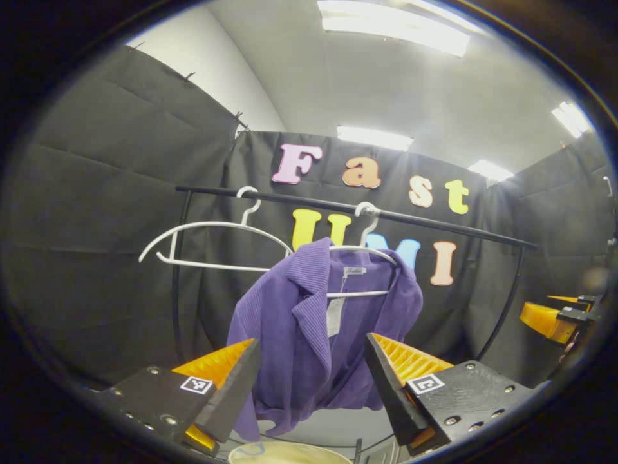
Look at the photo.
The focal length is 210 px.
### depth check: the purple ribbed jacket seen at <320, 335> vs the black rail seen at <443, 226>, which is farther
black rail

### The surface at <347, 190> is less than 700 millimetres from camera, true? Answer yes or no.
No

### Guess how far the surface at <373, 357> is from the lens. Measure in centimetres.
11.3

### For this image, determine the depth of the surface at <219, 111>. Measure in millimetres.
1259

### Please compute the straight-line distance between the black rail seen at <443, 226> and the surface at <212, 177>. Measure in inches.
55.8

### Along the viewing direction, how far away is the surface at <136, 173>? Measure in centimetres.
74.0

